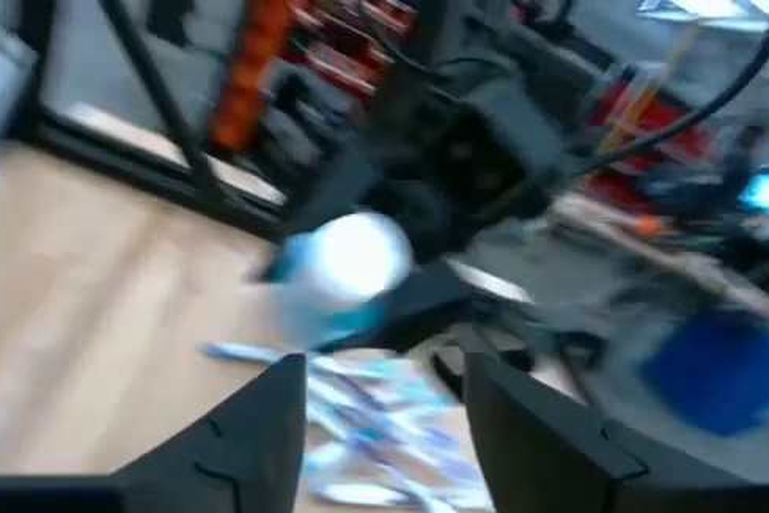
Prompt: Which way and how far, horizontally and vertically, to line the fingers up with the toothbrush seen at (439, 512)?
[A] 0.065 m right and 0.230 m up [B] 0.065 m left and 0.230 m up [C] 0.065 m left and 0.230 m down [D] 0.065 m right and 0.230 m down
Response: D

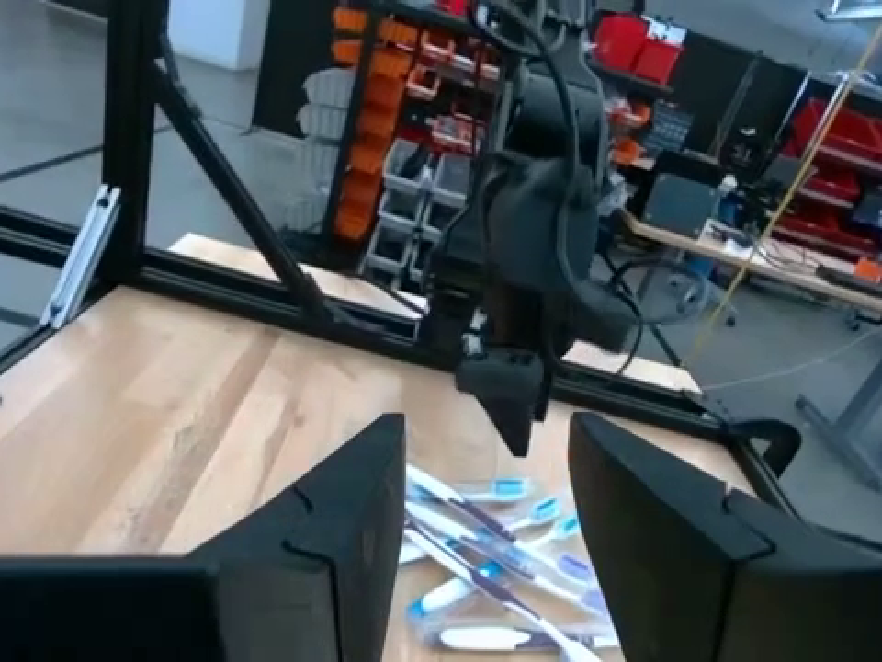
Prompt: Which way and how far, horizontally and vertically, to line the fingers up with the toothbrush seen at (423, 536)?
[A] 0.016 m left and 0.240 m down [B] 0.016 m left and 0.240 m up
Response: A

